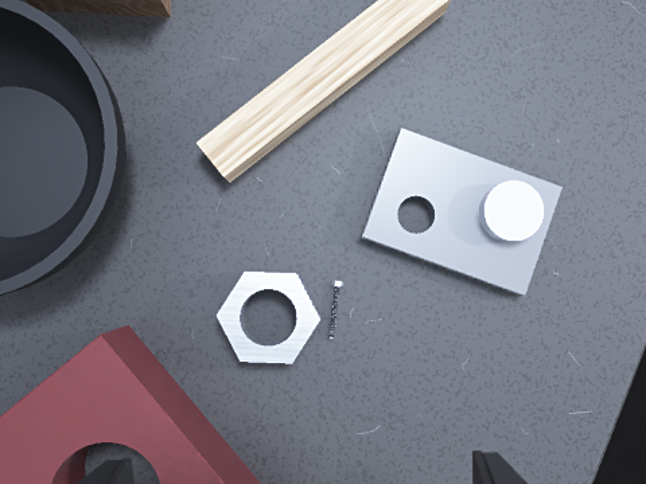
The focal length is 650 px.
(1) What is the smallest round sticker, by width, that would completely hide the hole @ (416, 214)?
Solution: around 1.7 centimetres
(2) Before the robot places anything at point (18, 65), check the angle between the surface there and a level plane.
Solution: around 45 deg
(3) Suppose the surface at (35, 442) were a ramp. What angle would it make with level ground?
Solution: around 0 deg
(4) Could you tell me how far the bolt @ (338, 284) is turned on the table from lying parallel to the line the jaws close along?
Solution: around 81 deg
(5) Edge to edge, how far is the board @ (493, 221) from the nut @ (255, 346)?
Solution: around 3.3 centimetres
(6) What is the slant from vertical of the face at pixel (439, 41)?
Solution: around 90 deg
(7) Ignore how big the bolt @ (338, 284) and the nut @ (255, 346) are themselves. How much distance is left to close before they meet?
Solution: around 0.4 centimetres
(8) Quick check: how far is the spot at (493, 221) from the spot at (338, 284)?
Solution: around 7.5 centimetres
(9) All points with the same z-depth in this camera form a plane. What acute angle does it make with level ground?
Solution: around 2 deg
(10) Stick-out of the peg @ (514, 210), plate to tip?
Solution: around 0.9 centimetres
